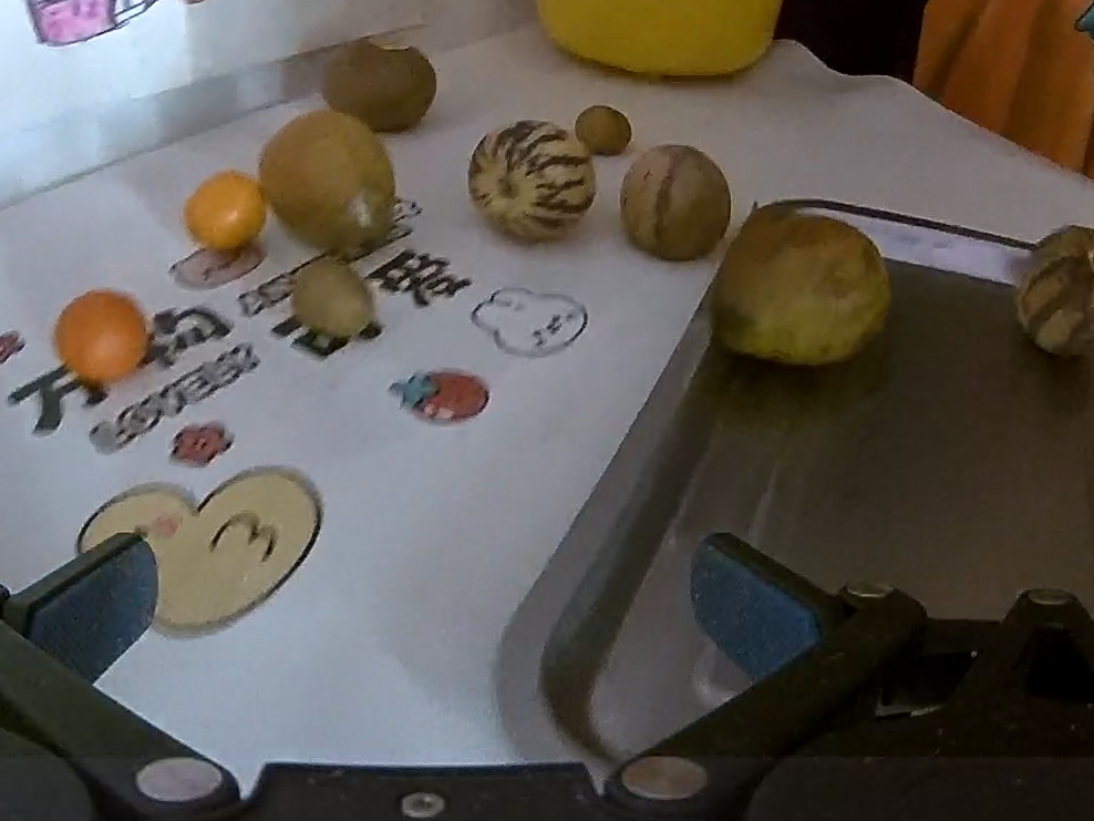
<question>If the robot grabbed at the view's centre and missed the orange at pixel (103, 330), on which side of the orange at pixel (103, 330) did that attempt land, left or right?</question>
<answer>right</answer>
<question>A tray lid slides in from the camera's right side. Which is hidden first: the orange at pixel (103, 330) or the striped melon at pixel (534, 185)?</question>
<answer>the striped melon</answer>
